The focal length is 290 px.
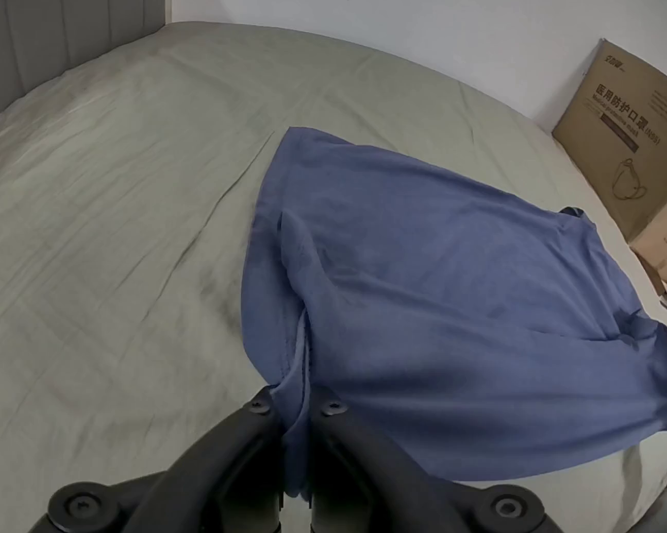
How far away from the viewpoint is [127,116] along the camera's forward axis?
0.895 ft

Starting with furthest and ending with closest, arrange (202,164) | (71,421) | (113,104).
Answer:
(113,104) > (202,164) > (71,421)

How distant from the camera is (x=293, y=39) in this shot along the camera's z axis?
24.75 inches

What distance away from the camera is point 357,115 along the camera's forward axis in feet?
1.262

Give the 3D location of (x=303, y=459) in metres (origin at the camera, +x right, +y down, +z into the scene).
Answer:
(-0.008, 0.065, 0.085)

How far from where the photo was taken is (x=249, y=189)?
24.3 cm

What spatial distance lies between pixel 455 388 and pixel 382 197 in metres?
0.174

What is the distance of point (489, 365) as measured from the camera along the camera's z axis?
19.5 cm

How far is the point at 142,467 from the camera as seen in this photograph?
10.9cm

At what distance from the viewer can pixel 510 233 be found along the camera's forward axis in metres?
0.297

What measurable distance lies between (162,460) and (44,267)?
0.170 metres

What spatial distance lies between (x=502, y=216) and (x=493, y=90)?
86.6 cm

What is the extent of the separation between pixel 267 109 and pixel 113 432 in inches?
14.74

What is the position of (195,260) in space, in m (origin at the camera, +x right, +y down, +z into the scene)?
(-0.097, -0.004, 0.191)

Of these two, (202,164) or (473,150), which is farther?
(473,150)

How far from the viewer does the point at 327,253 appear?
0.695 feet

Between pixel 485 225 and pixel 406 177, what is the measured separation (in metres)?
0.100

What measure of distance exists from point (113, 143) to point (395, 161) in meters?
0.311

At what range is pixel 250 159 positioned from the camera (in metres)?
0.268

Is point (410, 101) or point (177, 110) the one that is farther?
point (410, 101)

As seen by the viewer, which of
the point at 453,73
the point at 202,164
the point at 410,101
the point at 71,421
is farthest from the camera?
the point at 453,73

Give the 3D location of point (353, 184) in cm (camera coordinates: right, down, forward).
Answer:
(2.0, -7.7, 26.8)

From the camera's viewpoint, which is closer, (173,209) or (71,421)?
(71,421)
